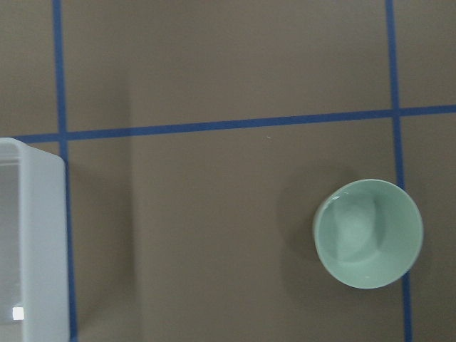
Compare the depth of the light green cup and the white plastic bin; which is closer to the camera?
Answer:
the white plastic bin
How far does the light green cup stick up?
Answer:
1.6 inches
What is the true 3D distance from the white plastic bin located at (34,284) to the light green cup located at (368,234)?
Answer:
14.2 inches
